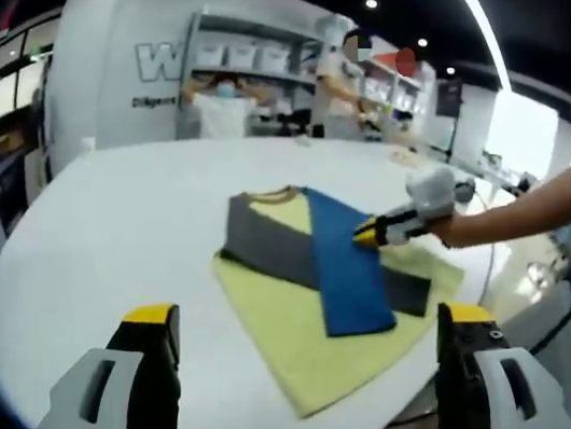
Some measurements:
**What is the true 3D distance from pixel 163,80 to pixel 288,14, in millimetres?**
1861

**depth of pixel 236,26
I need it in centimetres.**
182.8

